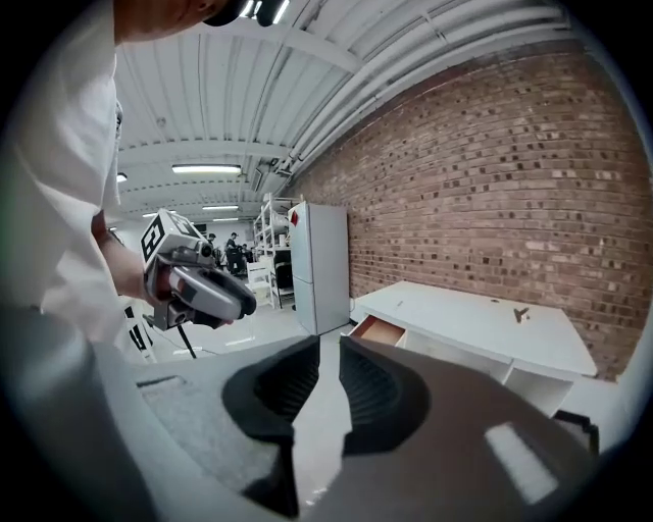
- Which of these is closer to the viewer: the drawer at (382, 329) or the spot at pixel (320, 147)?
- the drawer at (382, 329)
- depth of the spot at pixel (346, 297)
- 6.2 feet
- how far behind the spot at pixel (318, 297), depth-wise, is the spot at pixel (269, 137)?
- 1.5 feet
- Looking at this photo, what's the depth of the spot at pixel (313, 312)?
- 5.4 feet
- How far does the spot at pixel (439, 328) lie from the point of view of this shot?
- 1.8 feet
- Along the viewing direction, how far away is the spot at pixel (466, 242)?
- 2.8 feet
